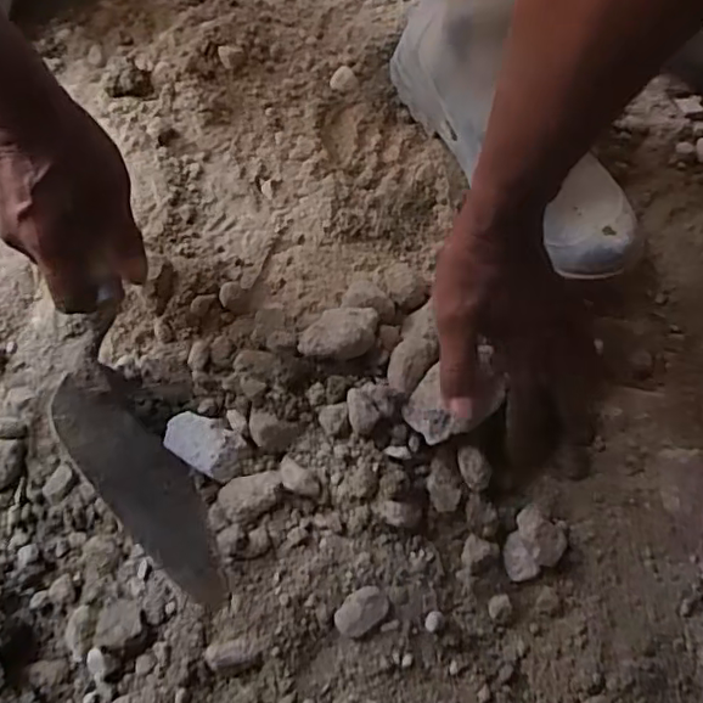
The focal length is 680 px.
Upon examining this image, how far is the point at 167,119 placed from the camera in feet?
1.732

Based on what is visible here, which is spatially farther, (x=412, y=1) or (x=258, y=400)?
(x=412, y=1)

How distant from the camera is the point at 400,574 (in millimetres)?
425

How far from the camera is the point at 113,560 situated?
0.430 metres

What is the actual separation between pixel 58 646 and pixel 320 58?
46.6 centimetres

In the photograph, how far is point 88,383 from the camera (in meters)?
0.415

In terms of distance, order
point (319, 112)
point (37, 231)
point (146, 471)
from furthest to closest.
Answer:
point (319, 112) > point (146, 471) > point (37, 231)

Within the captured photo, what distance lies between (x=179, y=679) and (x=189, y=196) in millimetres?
331

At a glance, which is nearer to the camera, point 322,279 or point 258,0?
point 322,279

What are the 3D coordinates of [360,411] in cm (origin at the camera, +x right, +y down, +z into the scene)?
(0.6, 3.6, 41.3)

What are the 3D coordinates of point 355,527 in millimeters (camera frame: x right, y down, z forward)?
(3, 111, 429)

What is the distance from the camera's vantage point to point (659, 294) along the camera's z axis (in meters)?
0.507

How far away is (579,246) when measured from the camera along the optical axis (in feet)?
1.536

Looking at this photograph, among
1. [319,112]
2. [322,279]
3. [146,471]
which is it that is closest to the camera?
[146,471]

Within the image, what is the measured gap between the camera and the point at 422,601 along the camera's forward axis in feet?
1.384

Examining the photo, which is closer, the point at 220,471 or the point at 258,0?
the point at 220,471

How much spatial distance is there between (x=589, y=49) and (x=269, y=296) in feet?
0.913

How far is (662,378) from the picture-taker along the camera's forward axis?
478 millimetres

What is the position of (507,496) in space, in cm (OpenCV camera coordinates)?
(10.1, 9.4, 44.2)

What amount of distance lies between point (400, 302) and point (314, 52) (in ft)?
0.768

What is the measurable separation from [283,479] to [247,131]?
28.0 centimetres

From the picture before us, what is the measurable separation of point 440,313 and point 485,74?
17.0 centimetres

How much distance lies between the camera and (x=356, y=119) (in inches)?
21.67
